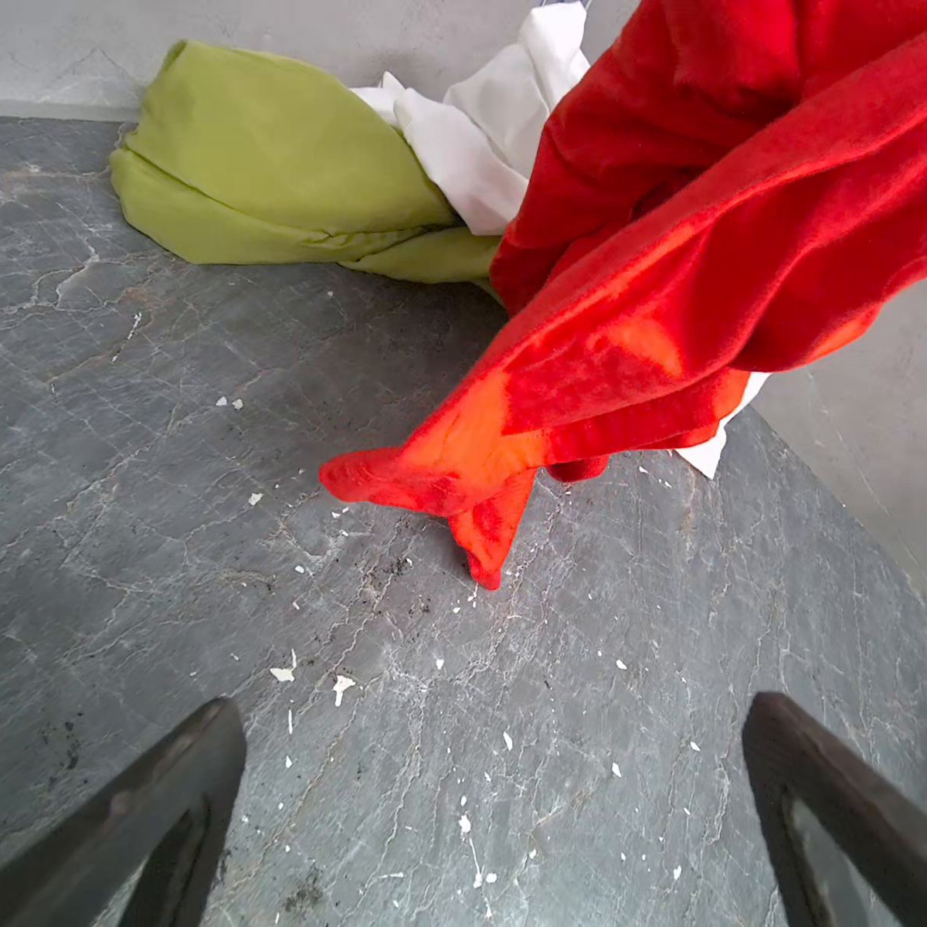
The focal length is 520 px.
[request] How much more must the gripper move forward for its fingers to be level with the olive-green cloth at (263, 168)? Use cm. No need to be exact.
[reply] About 26 cm
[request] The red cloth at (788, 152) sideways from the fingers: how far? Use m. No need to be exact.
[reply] Right by 0.07 m
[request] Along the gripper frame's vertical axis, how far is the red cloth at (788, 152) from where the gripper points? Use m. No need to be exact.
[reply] Up by 0.09 m
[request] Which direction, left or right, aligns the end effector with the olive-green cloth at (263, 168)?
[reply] Left
